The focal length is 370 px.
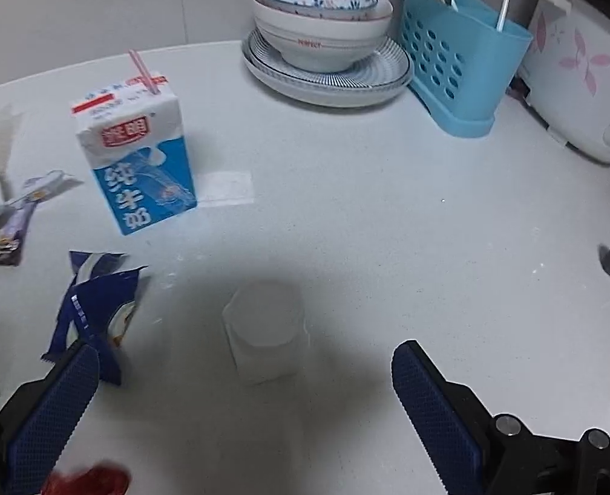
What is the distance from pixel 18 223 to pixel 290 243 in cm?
23.1

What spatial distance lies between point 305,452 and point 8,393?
0.205 m

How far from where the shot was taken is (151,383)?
208mm

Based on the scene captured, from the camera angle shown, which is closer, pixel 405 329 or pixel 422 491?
pixel 422 491

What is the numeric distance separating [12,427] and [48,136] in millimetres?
369

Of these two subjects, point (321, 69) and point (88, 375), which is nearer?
point (88, 375)

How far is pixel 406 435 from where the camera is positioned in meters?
0.210

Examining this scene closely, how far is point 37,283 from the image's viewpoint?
0.230m

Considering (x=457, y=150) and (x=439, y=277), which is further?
(x=457, y=150)

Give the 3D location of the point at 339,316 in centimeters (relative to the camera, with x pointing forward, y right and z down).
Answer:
(24.9, 2.4, 4.6)

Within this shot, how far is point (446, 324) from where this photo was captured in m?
0.254

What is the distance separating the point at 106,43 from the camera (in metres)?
0.381

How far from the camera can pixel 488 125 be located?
0.366m

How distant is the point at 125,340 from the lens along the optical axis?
22.0 cm

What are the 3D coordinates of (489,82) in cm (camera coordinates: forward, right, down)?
(31.5, 19.1, -16.1)

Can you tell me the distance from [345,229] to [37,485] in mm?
258

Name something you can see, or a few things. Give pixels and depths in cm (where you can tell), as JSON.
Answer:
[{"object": "white pill bottle", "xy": [264, 328], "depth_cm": 16.9}, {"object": "blue utensil caddy", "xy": [452, 50], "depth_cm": 31.6}, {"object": "rice cooker", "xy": [603, 68]}, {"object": "milk carton", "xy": [140, 159], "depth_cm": 21.5}, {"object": "blue wrapper", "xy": [101, 310], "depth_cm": 19.9}]

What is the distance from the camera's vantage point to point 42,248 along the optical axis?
0.246 m
